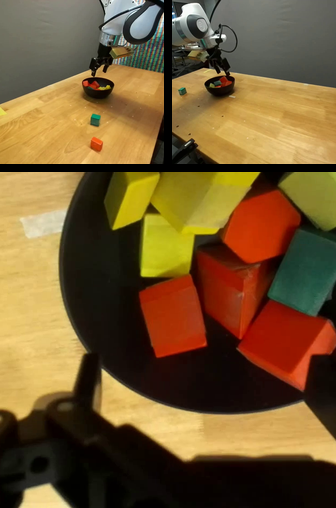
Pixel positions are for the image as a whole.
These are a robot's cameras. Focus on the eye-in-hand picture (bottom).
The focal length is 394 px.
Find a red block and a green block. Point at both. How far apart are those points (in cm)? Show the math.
Red block: at (286, 340), depth ≈ 21.3 cm
Green block: at (312, 272), depth ≈ 20.0 cm
Gap across the image ≈ 3.6 cm
Depth gap = 21.3 - 20.0 = 1.3 cm
Straight-line distance = sqrt(gap across the image^2 + depth gap^2) = sqrt(3.6^2 + 1.3^2) = 3.8 cm
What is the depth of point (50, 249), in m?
0.242
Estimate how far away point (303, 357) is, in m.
0.206
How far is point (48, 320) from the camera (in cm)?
27.4
